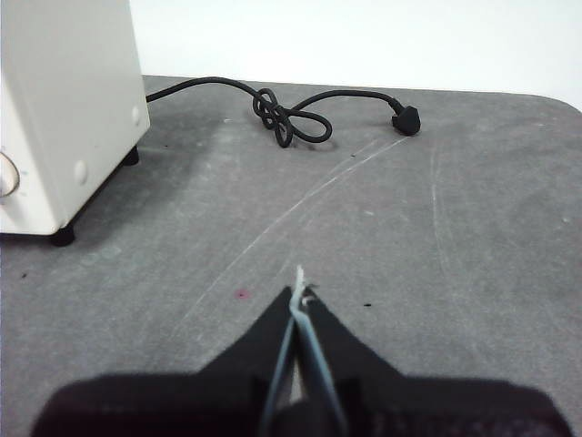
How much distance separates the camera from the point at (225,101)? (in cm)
Maybe 62.5 centimetres.

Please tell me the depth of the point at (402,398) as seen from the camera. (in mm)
54 millimetres, roughly.

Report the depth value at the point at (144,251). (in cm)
The point at (144,251) sits about 32.4 centimetres away.

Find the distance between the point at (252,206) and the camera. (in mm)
The depth is 386 millimetres.

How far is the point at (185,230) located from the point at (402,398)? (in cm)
~31.5 centimetres

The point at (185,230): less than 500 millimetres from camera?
Yes.

